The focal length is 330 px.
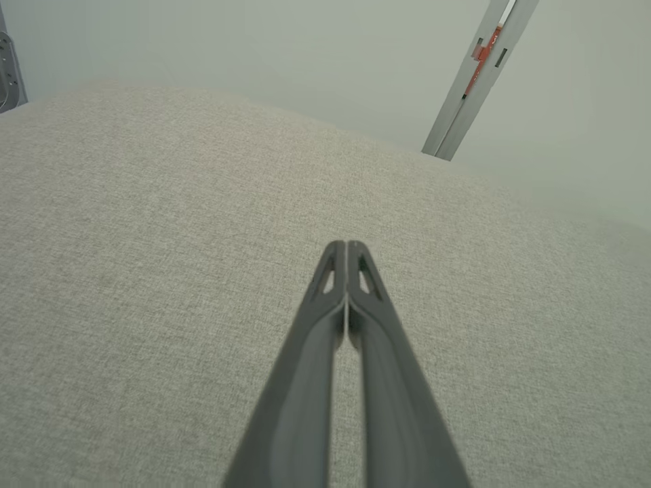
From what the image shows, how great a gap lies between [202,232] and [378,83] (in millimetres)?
584

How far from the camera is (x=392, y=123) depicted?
2.351 ft

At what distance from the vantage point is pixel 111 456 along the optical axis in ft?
0.45

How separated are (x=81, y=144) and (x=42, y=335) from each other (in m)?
0.18

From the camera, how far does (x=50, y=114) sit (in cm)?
30.1

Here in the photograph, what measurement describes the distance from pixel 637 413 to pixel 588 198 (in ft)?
2.39

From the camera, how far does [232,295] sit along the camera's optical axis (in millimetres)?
196

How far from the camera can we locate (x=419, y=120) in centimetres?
70.5

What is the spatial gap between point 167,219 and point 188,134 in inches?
4.93

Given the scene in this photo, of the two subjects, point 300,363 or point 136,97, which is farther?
point 136,97

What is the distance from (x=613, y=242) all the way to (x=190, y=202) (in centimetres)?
46.7

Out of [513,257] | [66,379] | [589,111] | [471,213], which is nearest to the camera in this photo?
[66,379]

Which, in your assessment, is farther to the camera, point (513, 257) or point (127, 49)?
point (127, 49)

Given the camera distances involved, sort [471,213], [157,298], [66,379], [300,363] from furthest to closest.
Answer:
[471,213] → [157,298] → [66,379] → [300,363]

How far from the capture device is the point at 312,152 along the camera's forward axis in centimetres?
34.3

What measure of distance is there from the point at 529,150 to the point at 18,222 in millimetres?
844

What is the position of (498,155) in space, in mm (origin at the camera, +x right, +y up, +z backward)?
(395, 202, -728)

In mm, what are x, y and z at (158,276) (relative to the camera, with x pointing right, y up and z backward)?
(-97, -19, -194)

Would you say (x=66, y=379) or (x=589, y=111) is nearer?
(x=66, y=379)

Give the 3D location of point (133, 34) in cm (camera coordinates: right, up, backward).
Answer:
(-40.3, 44.2, -67.2)

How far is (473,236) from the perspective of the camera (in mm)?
297

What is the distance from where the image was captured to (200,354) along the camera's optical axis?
17.0 centimetres

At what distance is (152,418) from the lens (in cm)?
14.9
